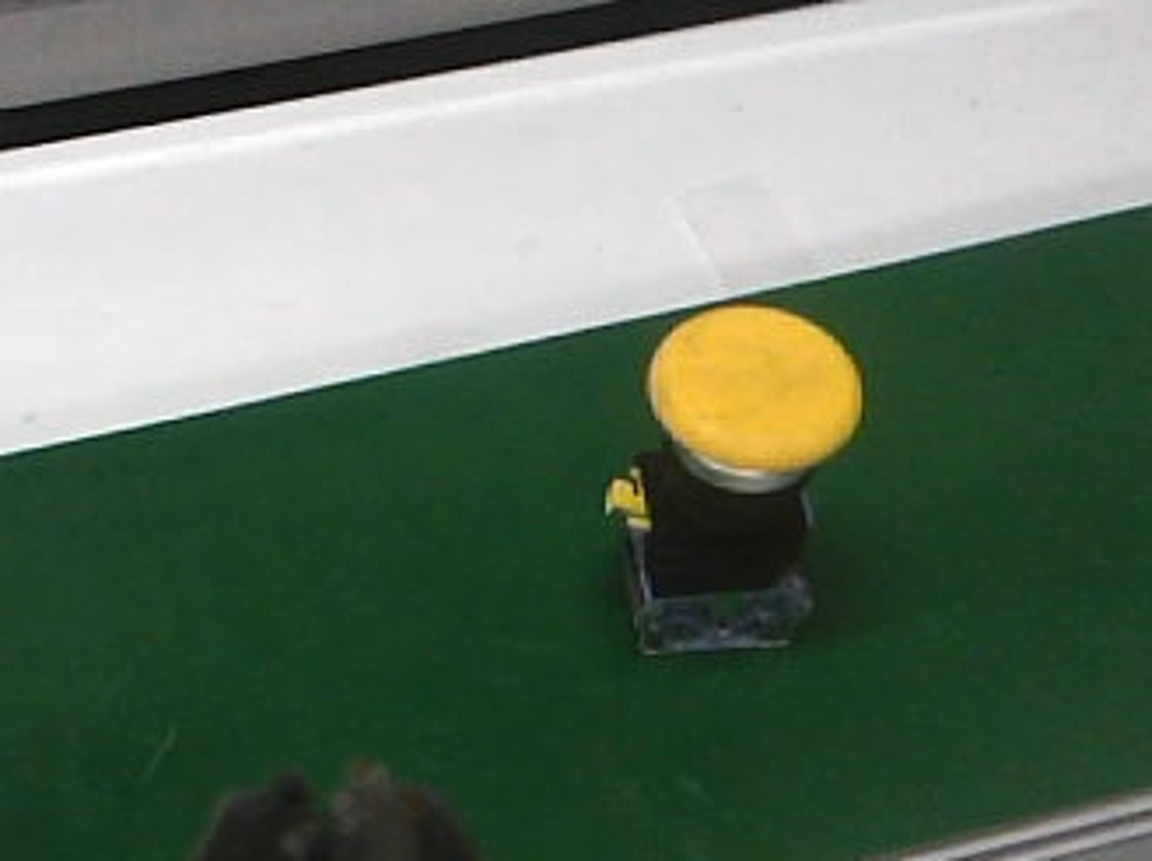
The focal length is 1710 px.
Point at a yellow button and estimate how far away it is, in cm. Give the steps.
Location: (754, 386)
Opposite edges: (649, 390), (859, 390)
Span in the image = 859 − 649 = 210 px
True span ≈ 3.8 cm
Distance from the camera = focal length × true span / span in the image = 1710 × 3.8 / 210 = 30.9 cm
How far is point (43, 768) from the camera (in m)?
0.352
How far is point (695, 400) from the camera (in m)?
0.321
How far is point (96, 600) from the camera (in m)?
0.376
